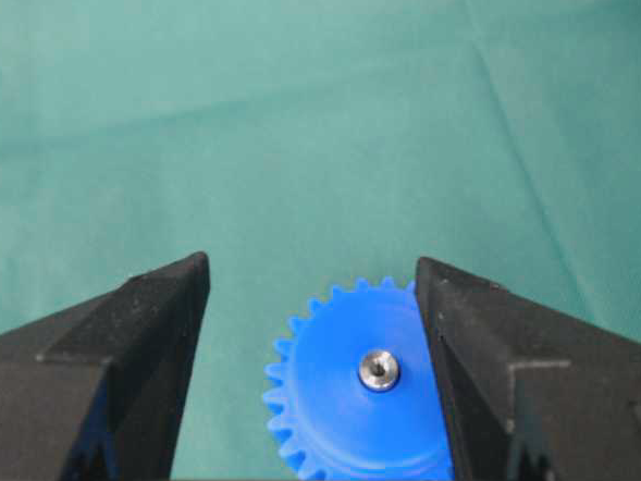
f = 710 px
**Question:** How far away does the spot at x=550, y=213 sit from the point where this was shot in millimetres?
**Answer:** approx. 294 mm

**Question:** Looking at this photo, what's the depth of the spot at x=496, y=325 in millimetres?
**Answer:** approx. 110 mm

**Question:** What distance is there between the spot at x=550, y=213 and the spot at x=496, y=325 in millimetres?
**Answer:** approx. 197 mm

**Question:** The spot at x=229, y=5 vs the spot at x=341, y=155: how much deeper into the scene is the first in millimetres?
**Answer:** approx. 50 mm

**Question:** Give me the depth of the spot at x=455, y=135. Give it in millimetres.
**Answer:** approx. 316 mm

**Question:** Range to the spot at x=187, y=10 in millimetres?
**Answer:** approx. 370 mm

**Question:** Tell me the distance from the viewpoint to the spot at x=317, y=329. Give it in millimetres.
**Answer:** approx. 234 mm

